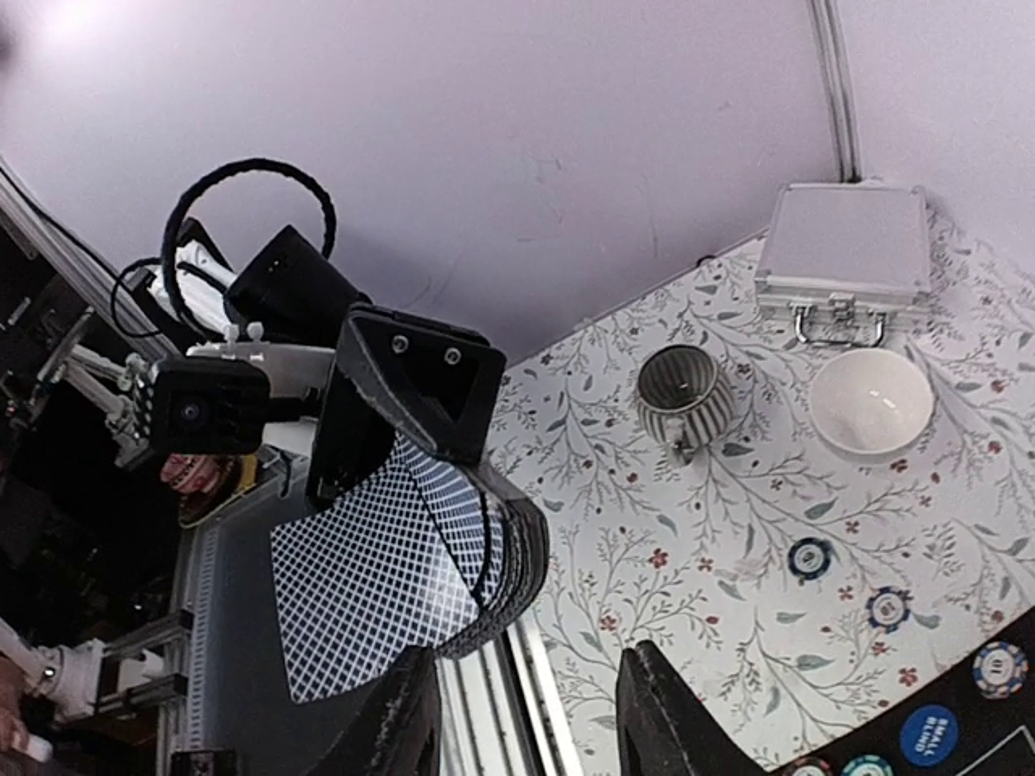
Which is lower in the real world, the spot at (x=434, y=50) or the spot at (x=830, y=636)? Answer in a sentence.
It's the spot at (x=830, y=636).
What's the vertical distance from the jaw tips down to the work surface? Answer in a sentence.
The drop is 0.384 m.
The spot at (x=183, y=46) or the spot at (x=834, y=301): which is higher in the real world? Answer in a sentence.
It's the spot at (x=183, y=46).
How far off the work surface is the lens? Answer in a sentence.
The camera is at 0.479 m.
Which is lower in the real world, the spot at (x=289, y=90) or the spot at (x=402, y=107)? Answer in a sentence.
It's the spot at (x=402, y=107).
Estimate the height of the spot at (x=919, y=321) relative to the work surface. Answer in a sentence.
Its height is 0.020 m.
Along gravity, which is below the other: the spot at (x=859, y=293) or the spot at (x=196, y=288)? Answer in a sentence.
It's the spot at (x=859, y=293).
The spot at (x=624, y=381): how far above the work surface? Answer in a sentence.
It's 0.000 m up.
